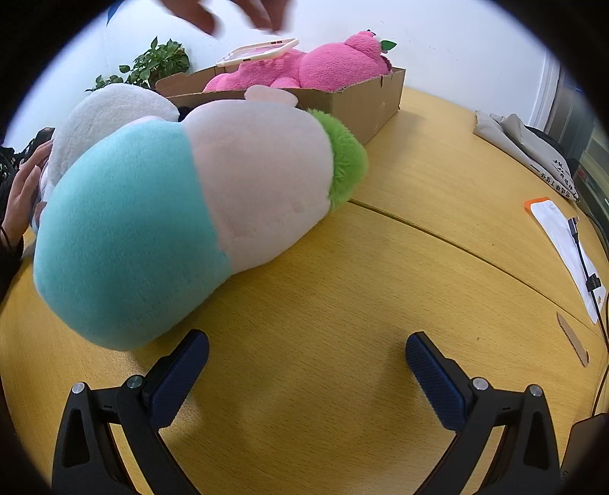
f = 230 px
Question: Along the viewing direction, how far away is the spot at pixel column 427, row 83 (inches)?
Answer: 22.0 inches

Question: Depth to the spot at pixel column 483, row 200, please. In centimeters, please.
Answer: 19.2 centimeters

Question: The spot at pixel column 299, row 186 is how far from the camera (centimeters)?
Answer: 10.2 centimeters

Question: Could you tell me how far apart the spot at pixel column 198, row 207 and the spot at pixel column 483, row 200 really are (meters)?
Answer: 0.262 meters

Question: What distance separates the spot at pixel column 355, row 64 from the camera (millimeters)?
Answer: 219 millimeters

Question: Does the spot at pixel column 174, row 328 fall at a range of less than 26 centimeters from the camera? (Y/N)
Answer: Y

